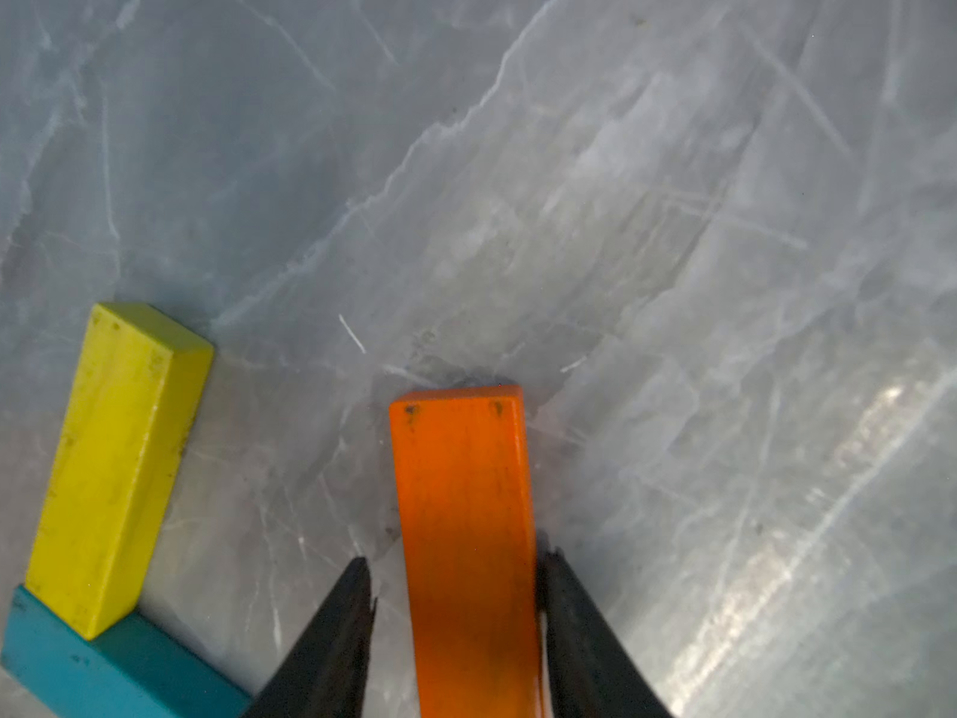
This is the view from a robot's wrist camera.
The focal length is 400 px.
Q: TCP to the orange block at pixel (465, 528), side/vertical/depth components? (Unit: m)
A: Right: 0.001 m, up: 0.018 m, back: 0.002 m
